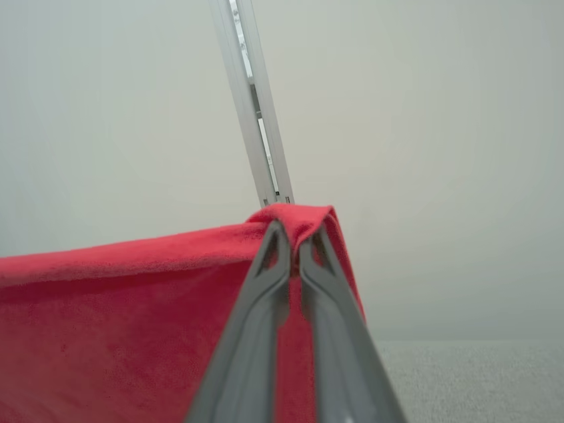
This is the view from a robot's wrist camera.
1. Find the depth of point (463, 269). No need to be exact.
Its depth is about 65 centimetres.
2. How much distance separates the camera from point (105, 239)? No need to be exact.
Approximately 90 centimetres.
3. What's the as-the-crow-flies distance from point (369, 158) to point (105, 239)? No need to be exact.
Roughly 73 centimetres in a straight line.
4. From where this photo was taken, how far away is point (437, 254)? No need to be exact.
Depth: 66 centimetres.
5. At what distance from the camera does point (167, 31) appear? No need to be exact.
68 centimetres.
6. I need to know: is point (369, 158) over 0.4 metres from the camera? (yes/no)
Yes.
